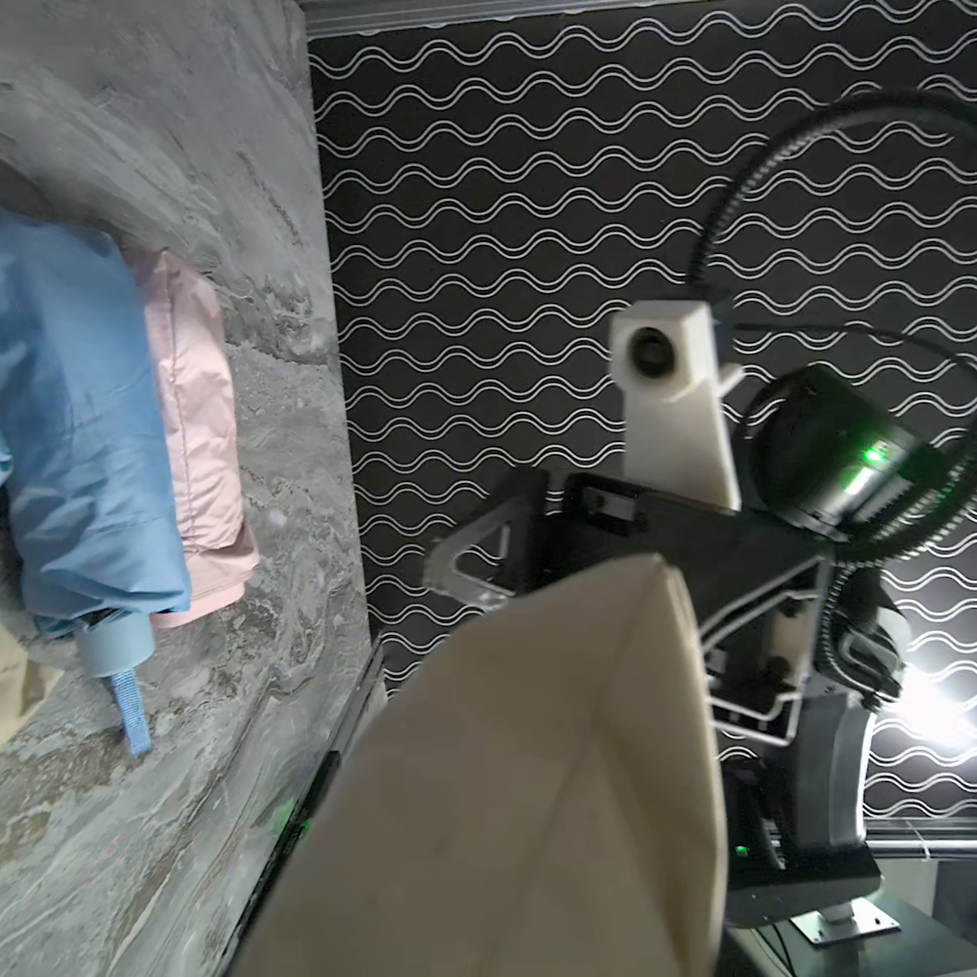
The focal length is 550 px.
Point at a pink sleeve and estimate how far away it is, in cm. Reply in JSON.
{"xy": [198, 405], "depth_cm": 29.0}
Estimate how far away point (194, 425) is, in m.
0.288
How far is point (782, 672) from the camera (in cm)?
19.4
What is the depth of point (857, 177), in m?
0.629
